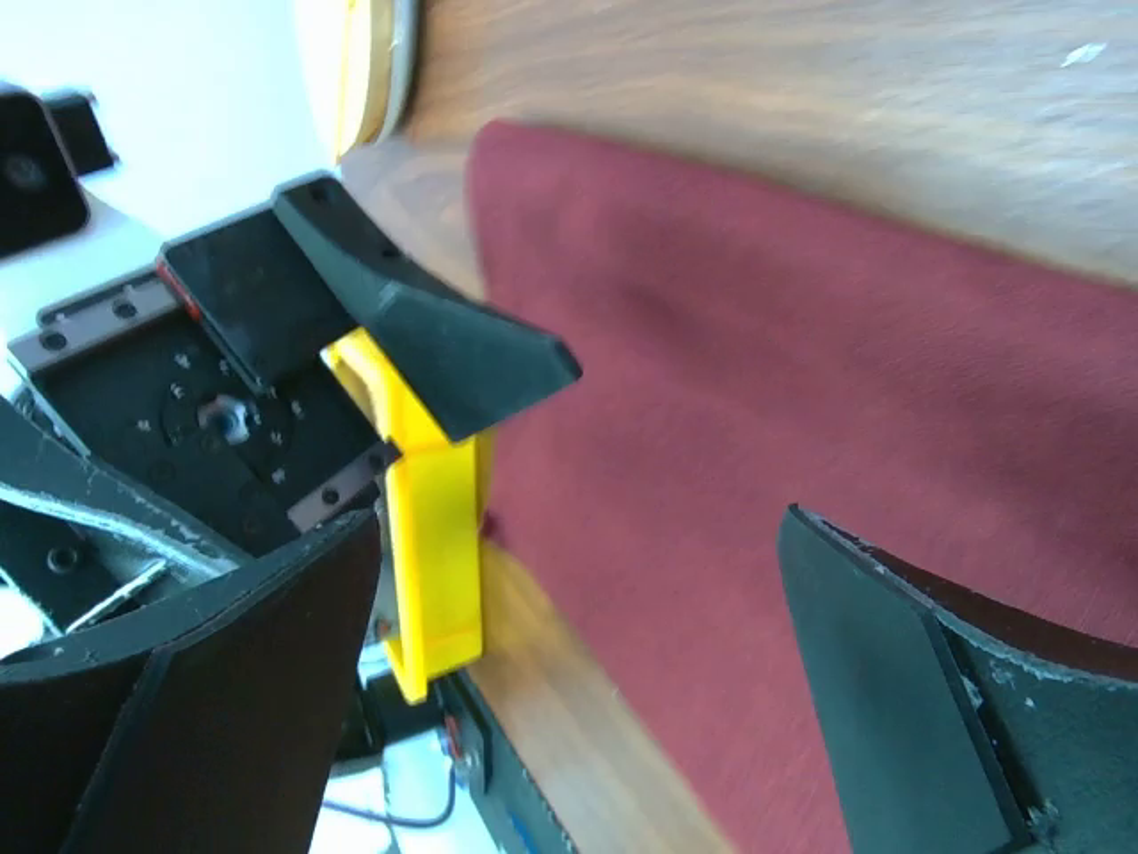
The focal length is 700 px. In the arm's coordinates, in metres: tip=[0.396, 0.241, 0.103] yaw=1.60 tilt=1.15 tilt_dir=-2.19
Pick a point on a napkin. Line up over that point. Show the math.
Napkin: pixel (801, 392)
Where the gripper would land: (872, 456)
Error right in the picture ≈ -0.028 m
Error up in the picture ≈ 0.013 m
Picture right, in the arm's axes = (cos(yaw), sin(yaw)) = (cos(1.60), sin(1.60)) = (-0.029, 1.000)
Picture up, in the arm's axes = (-sin(yaw), cos(yaw)) = (-1.000, -0.029)
Move = error right · picture right + error up · picture up = -0.028 · (-0.029, 1.000) + 0.013 · (-1.000, -0.029) = (-0.012, -0.028) m
Target = tip + move = (0.396, 0.241) + (-0.012, -0.028) = (0.384, 0.213) m
Length of the move = √((-0.012)² + (-0.028)²) = 0.030 m
Lined up before moving (within 0.02 m)? 0.030 ≥ 0.02, so no
